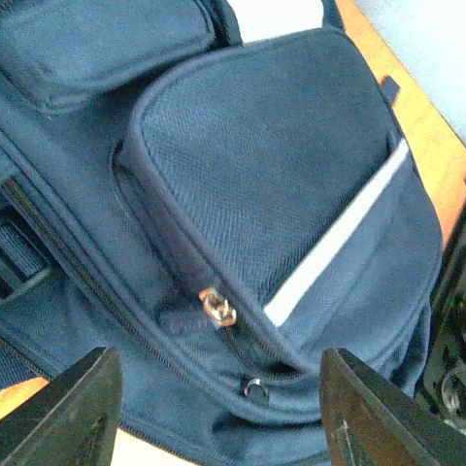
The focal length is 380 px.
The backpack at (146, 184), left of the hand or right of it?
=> left
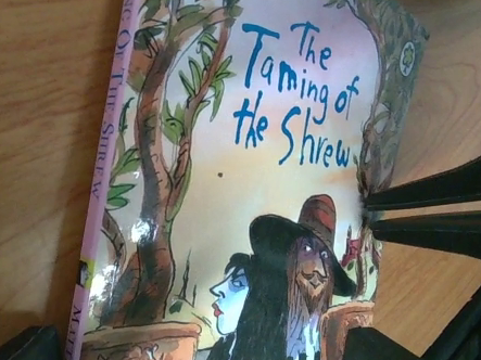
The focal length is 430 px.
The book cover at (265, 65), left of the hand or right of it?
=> right
